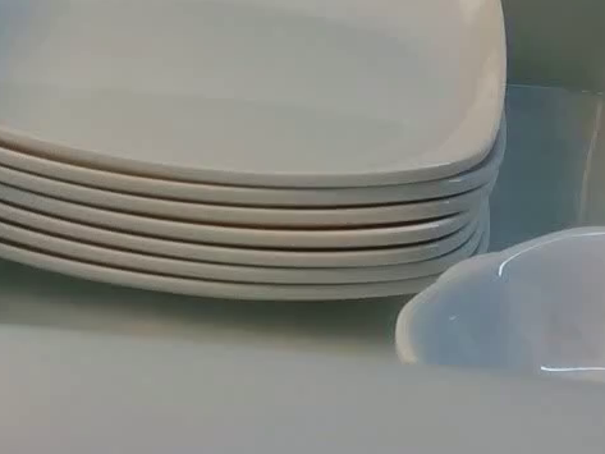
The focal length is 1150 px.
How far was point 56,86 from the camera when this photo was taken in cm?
41.1

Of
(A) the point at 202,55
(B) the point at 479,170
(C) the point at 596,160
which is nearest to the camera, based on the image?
(B) the point at 479,170

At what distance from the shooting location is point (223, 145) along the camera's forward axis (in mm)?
381

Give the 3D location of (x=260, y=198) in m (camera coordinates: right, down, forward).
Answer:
(-0.013, -0.009, 0.363)

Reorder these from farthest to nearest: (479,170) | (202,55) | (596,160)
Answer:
(596,160)
(202,55)
(479,170)

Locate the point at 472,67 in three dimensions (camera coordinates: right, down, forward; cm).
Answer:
(6.5, -6.1, 45.5)

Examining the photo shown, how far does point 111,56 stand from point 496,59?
148 mm

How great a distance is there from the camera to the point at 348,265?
0.379 m

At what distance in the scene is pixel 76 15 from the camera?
0.475 m

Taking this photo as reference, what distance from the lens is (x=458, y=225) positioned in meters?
0.390

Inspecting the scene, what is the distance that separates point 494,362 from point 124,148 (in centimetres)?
14.8

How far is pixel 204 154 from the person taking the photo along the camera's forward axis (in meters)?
0.373

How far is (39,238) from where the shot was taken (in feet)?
1.241

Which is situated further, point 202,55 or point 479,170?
point 202,55

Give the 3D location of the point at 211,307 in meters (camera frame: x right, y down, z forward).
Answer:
(-0.032, 0.029, 0.409)

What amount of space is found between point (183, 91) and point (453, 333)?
7.09 inches

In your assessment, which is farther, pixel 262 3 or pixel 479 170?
pixel 262 3

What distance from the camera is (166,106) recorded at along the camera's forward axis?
40.9cm

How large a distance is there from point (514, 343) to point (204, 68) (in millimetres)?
198

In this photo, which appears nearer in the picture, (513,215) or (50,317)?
(50,317)

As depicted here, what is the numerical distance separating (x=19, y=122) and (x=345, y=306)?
13.0 cm

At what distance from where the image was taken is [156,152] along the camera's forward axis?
0.369m

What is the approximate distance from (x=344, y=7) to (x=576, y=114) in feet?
0.521
